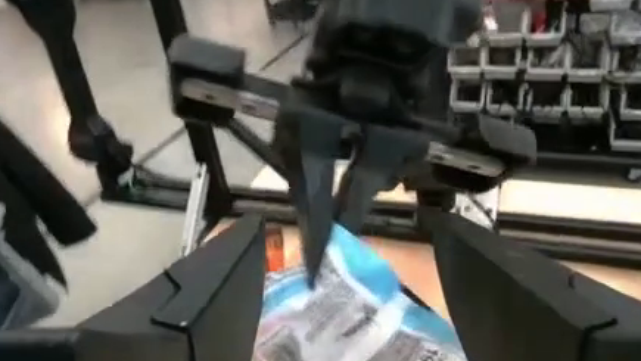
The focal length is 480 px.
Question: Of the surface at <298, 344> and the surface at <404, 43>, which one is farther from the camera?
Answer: the surface at <404, 43>

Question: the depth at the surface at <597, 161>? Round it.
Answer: 7 feet

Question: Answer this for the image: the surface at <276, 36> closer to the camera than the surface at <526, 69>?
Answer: no

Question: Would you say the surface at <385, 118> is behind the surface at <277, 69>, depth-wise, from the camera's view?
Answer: no

